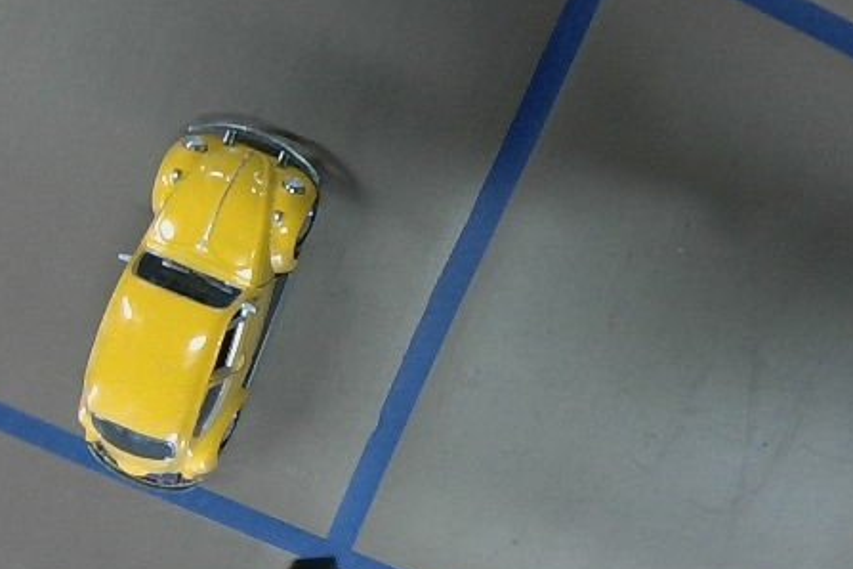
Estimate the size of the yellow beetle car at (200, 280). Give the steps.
Actual size: about 12.2 cm
Edges: (126, 476), (259, 128)
Size in pixels = sqrt((259 - 126)^2 + (476 - 128)^2) = 373 px
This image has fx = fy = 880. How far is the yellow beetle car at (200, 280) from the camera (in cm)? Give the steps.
Distance = focal length * actual size / size in pixels = 880 * 12.2 / 373 = 28.8 cm
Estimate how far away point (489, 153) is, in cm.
29.5
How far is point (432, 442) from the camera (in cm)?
31.3
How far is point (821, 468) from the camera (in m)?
0.316
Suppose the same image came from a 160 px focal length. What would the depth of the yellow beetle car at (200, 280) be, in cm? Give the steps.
Distance = focal length * actual size / size in pixels = 160 * 12.2 / 373 = 5.2 cm
